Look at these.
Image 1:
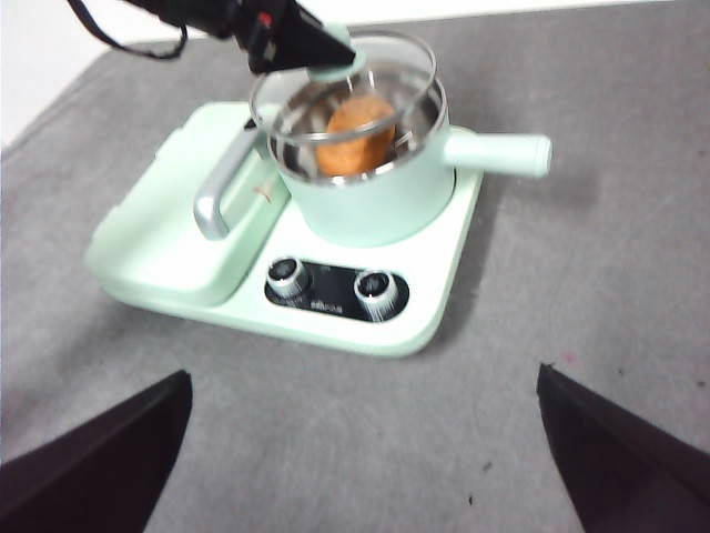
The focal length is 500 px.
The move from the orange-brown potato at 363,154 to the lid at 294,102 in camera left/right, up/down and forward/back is 2.4 inches to the left, 2.0 inches up and 0.9 inches forward.
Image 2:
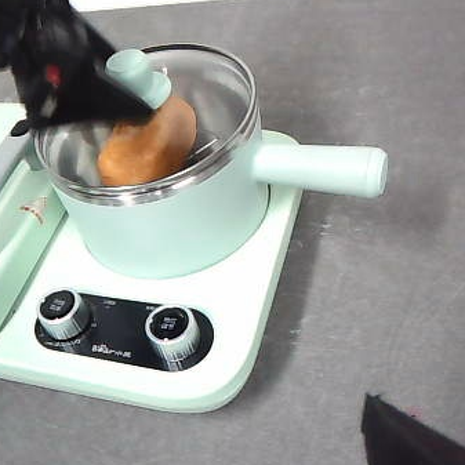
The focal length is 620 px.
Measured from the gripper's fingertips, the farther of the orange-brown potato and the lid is the lid.
